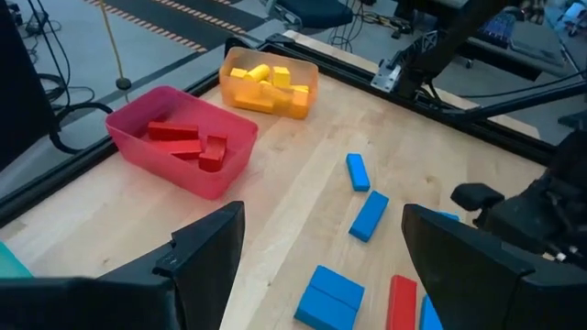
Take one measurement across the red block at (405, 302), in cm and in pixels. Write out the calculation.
True span ≈ 3.3 cm
Edges: (389, 302), (415, 303)
Span in pixels = sqrt((415 - 389)^2 + (303 - 302)^2) = 26 px
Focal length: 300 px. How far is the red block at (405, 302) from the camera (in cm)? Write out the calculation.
Distance = focal length * true span / span in pixels = 300 * 3.3 / 26 = 38.1 cm
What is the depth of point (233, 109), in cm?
57.8
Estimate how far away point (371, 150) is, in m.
0.574
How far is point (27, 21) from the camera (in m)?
2.031
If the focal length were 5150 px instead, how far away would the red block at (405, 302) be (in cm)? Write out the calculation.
Distance = focal length * true span / span in pixels = 5150 * 3.3 / 26 = 653.7 cm
